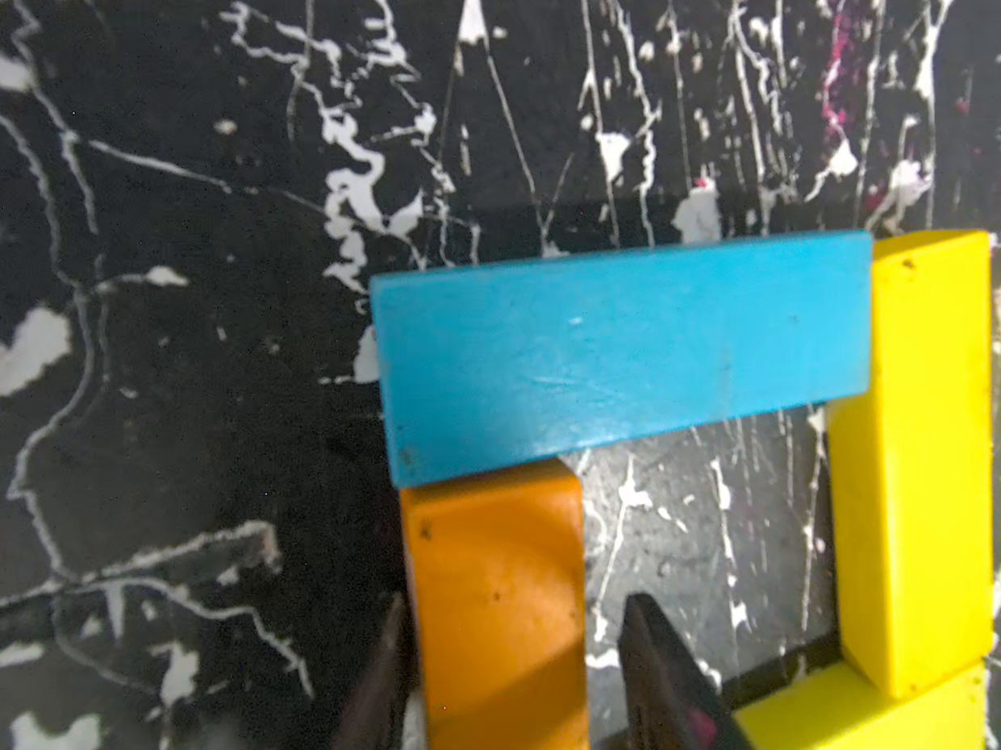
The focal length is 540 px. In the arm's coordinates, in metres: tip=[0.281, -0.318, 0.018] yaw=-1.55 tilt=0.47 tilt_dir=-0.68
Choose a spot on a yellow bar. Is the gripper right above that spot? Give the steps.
Yellow bar: at (915, 448)
Spot straight below the gripper: (520, 624)
Gap right in the picture ≈ 0.077 m
Gap up in the picture ≈ 0.024 m
Picture right, in the arm's axes = (cos(yaw), sin(yaw)) = (cos(-1.55), sin(-1.55)) = (0.021, -1.000)
Picture up, in the arm's axes = (-sin(yaw), cos(yaw)) = (1.000, 0.021)
Move = gap right · picture right + gap up · picture up = 0.077 · (0.021, -1.000) + 0.024 · (1.000, 0.021) = (0.026, -0.076) m
New position = tip + move = (0.281, -0.318) + (0.026, -0.076) = (0.307, -0.394) m
Length of the move = √(0.026² + (-0.076)²) = 0.080 m
Lined up (within 0.02 m)? 0.080 ≥ 0.02, so no
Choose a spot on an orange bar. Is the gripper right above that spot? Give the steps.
Orange bar: at (498, 631)
Spot straight below the gripper: (520, 624)
Gap right in the picture ≈ -0.008 m
Gap up in the picture ≈ 0.009 m
Picture right, in the arm's axes = (cos(yaw), sin(yaw)) = (cos(-1.55), sin(-1.55)) = (0.021, -1.000)
Picture up, in the arm's axes = (-sin(yaw), cos(yaw)) = (1.000, 0.021)
Move = gap right · picture right + gap up · picture up = -0.008 · (0.021, -1.000) + 0.009 · (1.000, 0.021) = (0.009, 0.008) m
New position = tip + move = (0.281, -0.318) + (0.009, 0.008) = (0.290, -0.310) m
Length of the move = √(0.009² + 0.008²) = 0.012 m
Lined up (within 0.02 m)? 0.012 < 0.02, so yes
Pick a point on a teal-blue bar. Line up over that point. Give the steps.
Teal-blue bar: at (621, 346)
Spot straight below the gripper: (520, 624)
Gap right in the picture ≈ 0.014 m
Gap up in the picture ≈ 0.047 m
Picture right, in the arm's axes = (cos(yaw), sin(yaw)) = (cos(-1.55), sin(-1.55)) = (0.021, -1.000)
Picture up, in the arm's axes = (-sin(yaw), cos(yaw)) = (1.000, 0.021)
Move = gap right · picture right + gap up · picture up = 0.014 · (0.021, -1.000) + 0.047 · (1.000, 0.021) = (0.047, -0.013) m
New position = tip + move = (0.281, -0.318) + (0.047, -0.013) = (0.328, -0.331) m
Length of the move = √(0.047² + (-0.013)²) = 0.049 m
Already lined up (within 0.02 m)? 0.049 ≥ 0.02, so no
